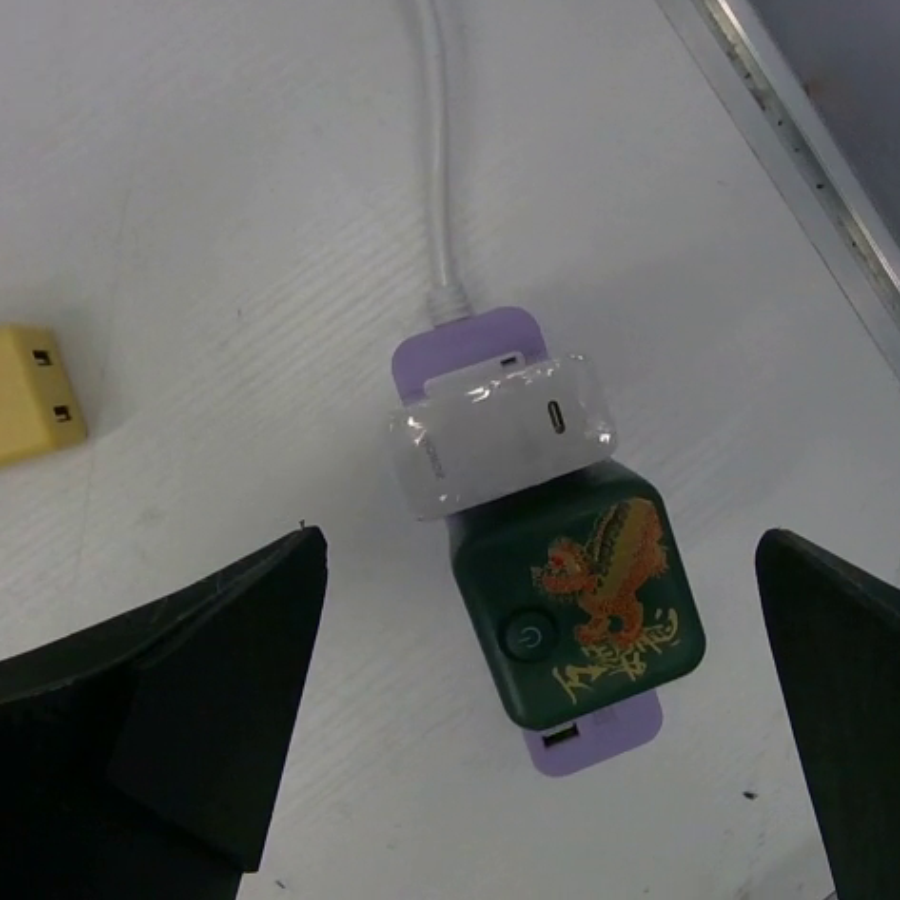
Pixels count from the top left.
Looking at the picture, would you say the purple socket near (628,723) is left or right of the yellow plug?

right

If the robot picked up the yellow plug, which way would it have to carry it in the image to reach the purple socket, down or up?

down

